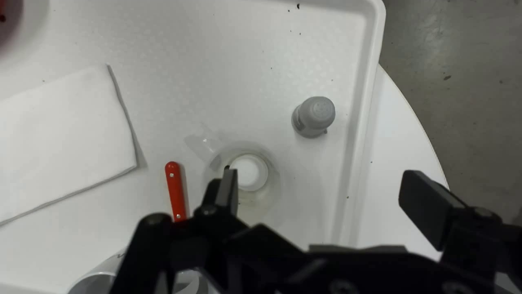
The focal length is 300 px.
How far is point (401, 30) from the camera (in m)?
1.15
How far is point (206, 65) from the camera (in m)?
0.39
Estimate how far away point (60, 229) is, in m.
0.38
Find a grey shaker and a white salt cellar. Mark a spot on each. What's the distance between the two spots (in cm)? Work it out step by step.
Grey shaker: at (315, 116), depth: about 30.4 cm
White salt cellar: at (251, 174), depth: about 37.0 cm
Offset in the image plane: about 9.3 cm
Depth offset = 37.0 - 30.4 = 6.6 cm
Distance = sqrt(offset in the image plane^2 + depth offset^2) = sqrt(9.3^2 + 6.6^2) = 11.4 cm
